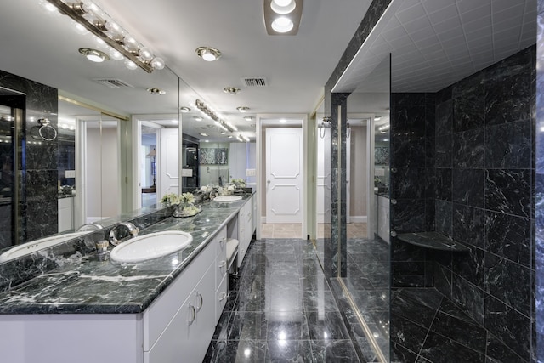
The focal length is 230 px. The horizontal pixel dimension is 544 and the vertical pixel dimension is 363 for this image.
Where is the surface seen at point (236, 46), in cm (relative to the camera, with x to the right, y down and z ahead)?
(-28, -108, 186)

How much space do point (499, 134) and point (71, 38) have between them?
3004 millimetres

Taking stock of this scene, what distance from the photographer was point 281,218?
5.32 m

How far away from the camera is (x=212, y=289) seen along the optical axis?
1.71 m

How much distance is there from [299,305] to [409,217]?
1559mm

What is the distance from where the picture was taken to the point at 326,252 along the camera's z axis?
2895 mm

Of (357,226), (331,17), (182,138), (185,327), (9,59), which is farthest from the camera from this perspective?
(182,138)

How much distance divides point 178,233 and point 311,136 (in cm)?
311

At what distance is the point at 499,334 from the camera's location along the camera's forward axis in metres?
1.79

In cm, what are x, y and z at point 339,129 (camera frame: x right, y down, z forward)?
(73, -56, 251)

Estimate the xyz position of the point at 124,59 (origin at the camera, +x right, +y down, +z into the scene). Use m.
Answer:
(-1.02, -0.85, 1.61)

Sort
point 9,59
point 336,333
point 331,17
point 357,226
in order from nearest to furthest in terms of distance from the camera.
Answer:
point 9,59
point 331,17
point 336,333
point 357,226

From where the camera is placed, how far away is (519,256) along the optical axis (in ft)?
5.46

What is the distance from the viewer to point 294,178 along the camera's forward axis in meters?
5.19

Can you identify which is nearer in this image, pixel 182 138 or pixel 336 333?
pixel 336 333

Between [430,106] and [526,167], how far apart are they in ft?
3.92

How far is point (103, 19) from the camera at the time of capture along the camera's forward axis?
1.39 meters

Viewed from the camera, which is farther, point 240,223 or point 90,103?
point 240,223

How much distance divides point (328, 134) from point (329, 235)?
3.88ft

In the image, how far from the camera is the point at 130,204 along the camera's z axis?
1.74m

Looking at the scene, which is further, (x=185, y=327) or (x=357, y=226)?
(x=357, y=226)

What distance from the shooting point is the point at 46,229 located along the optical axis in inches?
43.8

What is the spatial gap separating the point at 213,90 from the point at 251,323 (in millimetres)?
2522
